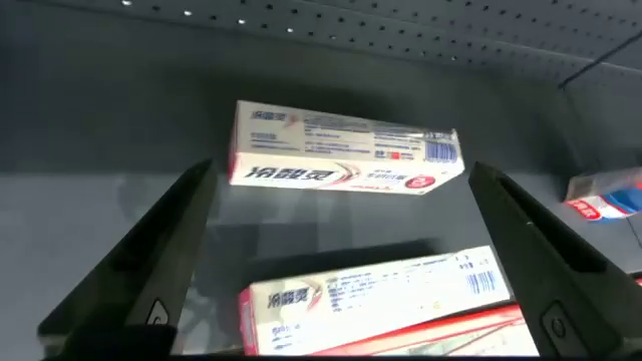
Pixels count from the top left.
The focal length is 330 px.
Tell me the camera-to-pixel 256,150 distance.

21.6 cm

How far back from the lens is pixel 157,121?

27.3 cm

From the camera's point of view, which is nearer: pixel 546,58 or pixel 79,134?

pixel 79,134

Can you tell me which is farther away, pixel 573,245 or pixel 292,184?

pixel 292,184

